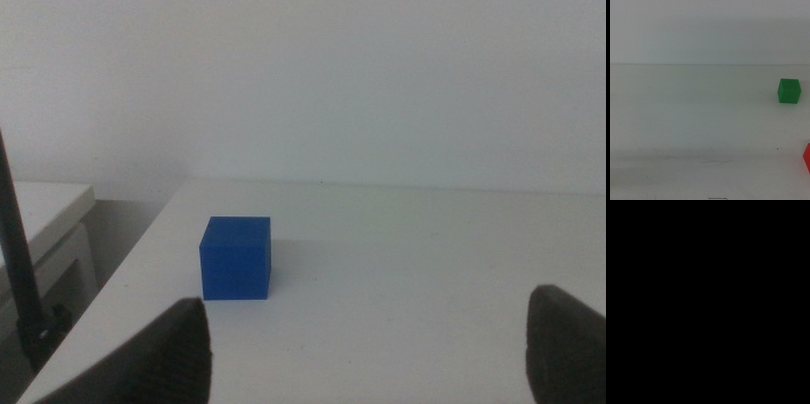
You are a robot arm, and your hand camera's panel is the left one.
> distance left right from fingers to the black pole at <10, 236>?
292 mm left to line up with the black pole at <10, 236>.
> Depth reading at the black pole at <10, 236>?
441 mm.
